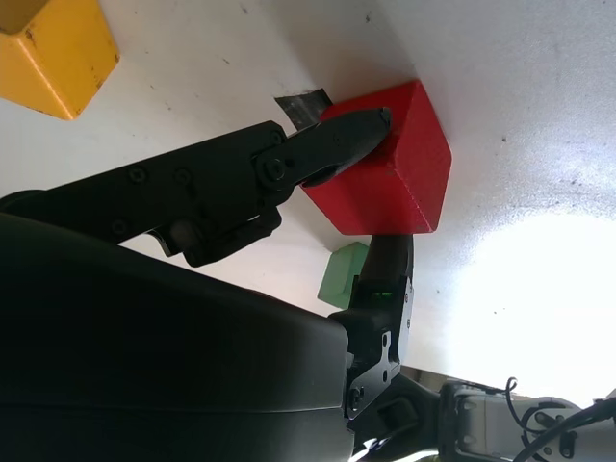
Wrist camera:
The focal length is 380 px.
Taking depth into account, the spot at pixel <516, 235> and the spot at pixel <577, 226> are 3.6 centimetres apart.
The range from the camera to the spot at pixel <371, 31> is 14.9 centimetres.
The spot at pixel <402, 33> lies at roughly 14.6 centimetres from the camera.
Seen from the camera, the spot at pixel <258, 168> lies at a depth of 9.5 centimetres.
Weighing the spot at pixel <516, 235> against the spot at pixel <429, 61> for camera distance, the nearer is the spot at pixel <429, 61>.
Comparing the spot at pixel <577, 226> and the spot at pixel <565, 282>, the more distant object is the spot at pixel <565, 282>.
